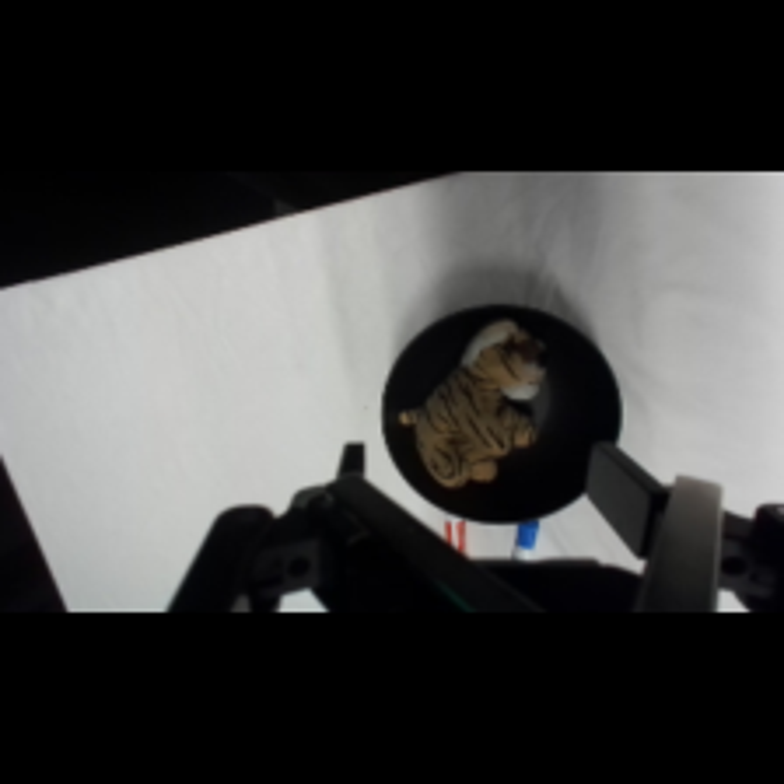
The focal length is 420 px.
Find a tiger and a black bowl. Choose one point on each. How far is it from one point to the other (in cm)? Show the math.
Tiger: at (467, 425), depth ~ 31.9 cm
Black bowl: at (579, 407), depth ~ 33.6 cm
Difference across the image ~ 9.3 cm
Depth difference = 33.6 - 31.9 = 1.7 cm
Total distance = sqrt(difference across the image**2 + depth difference**2) = sqrt(9.3**2 + 1.7**2) = 9.5 cm
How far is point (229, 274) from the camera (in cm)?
38.8
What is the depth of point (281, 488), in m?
0.436
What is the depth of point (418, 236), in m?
0.349
